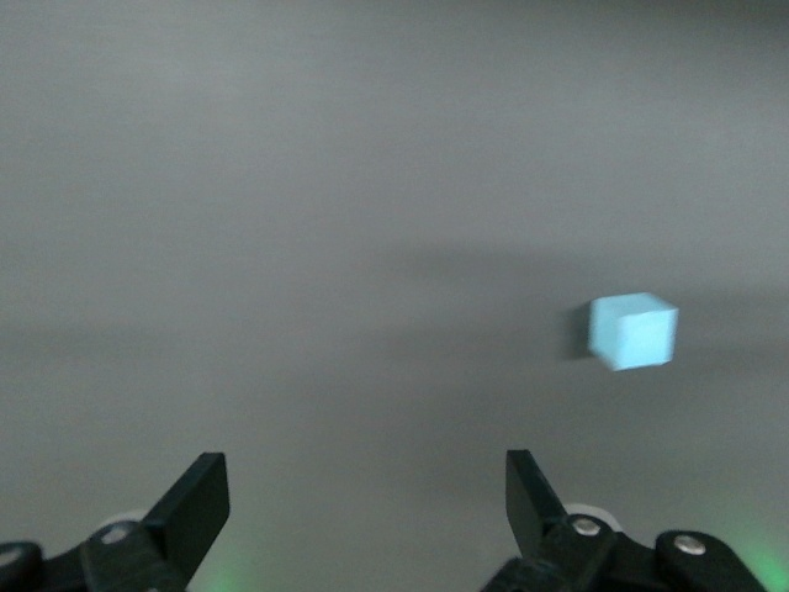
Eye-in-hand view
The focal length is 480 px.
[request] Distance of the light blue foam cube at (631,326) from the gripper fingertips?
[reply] 40.3 centimeters.
